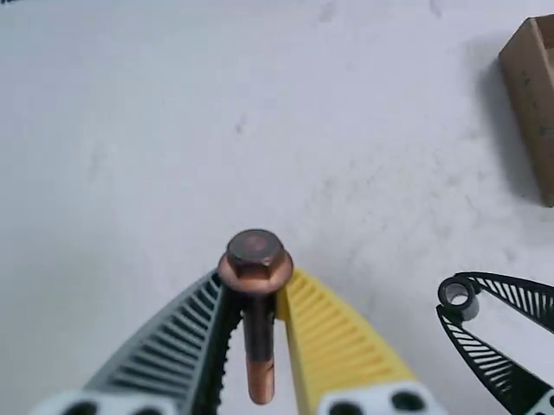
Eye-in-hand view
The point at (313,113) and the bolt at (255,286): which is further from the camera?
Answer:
the point at (313,113)
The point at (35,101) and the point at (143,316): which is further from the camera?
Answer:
the point at (35,101)
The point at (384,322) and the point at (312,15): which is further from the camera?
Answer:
the point at (312,15)
